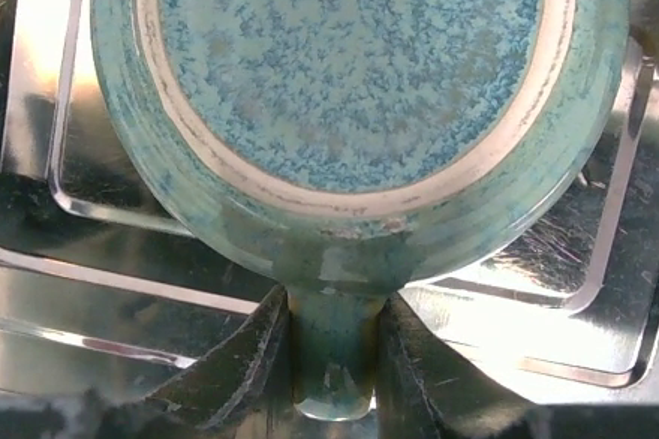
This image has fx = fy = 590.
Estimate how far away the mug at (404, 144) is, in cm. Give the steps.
Real size ≈ 8.3 cm
Edges: (125, 144), (593, 144)
Size in the image = 593 - 125 = 468 px
Depth = focal length * real size / size in the image = 590 * 8.3 / 468 = 10.5 cm
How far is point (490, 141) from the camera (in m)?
0.096
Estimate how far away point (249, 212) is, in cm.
9.9
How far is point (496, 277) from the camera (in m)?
0.185
